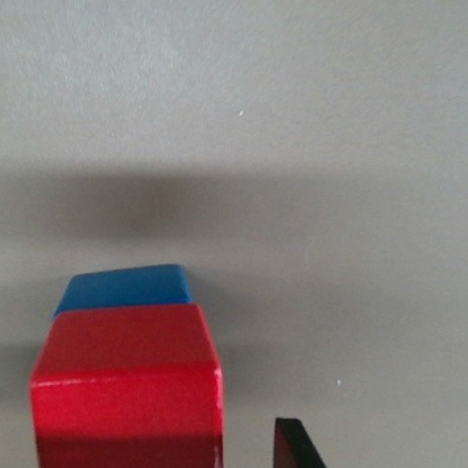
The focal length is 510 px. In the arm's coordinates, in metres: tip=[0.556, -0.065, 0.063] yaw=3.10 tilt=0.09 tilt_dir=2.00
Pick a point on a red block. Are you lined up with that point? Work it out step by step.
Red block: pixel (128, 419)
Where the gripper would land: (129, 429)
Offset right in the image: about 0.001 m
Offset up in the image: about 0.021 m
Image right, in the arm's axes = (cos(yaw), sin(yaw)) = (cos(3.10), sin(3.10)) = (-0.999, 0.042)
Image up, in the arm's axes = (-sin(yaw), cos(yaw)) = (-0.042, -0.999)
Move = offset right * image right + offset up * image up = 0.001 * (-0.999, 0.042) + 0.021 * (-0.042, -0.999) = (-0.002, -0.021) m
New position = tip + move = (0.556, -0.065) + (-0.002, -0.021) = (0.554, -0.086) m
Distance to move = sqrt((-0.002)^2 + (-0.021)^2) = 0.021 m
Lined up (within 0.02 m)? 0.021 >= 0.02, so no
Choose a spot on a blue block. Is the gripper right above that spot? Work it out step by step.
Blue block: pixel (124, 288)
Where the gripper would land: (129, 429)
Offset right in the image: about -0.001 m
Offset up in the image: about 0.035 m
Image right, in the arm's axes = (cos(yaw), sin(yaw)) = (cos(3.10), sin(3.10)) = (-0.999, 0.042)
Image up, in the arm's axes = (-sin(yaw), cos(yaw)) = (-0.042, -0.999)
Move = offset right * image right + offset up * image up = -0.001 * (-0.999, 0.042) + 0.035 * (-0.042, -0.999) = (0.000, -0.035) m
New position = tip + move = (0.556, -0.065) + (0.000, -0.035) = (0.556, -0.100) m
Distance to move = sqrt(0.000^2 + (-0.035)^2) = 0.035 m
Lined up (within 0.02 m)? 0.035 >= 0.02, so no
